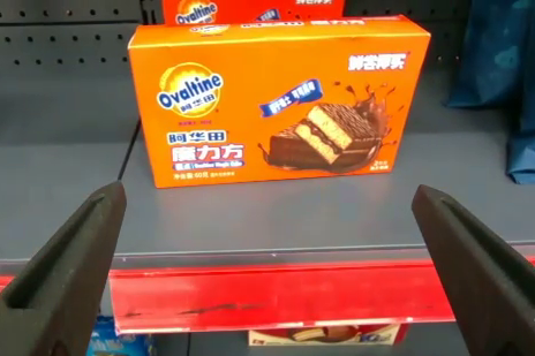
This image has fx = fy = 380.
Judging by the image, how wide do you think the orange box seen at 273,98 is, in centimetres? 10.3 centimetres
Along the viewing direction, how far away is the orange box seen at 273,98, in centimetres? 23.9 centimetres
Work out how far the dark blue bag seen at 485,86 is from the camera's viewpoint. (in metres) 0.345 metres
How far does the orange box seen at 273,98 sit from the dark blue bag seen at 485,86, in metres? 0.233 metres
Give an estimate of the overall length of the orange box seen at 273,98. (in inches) 6.9 inches
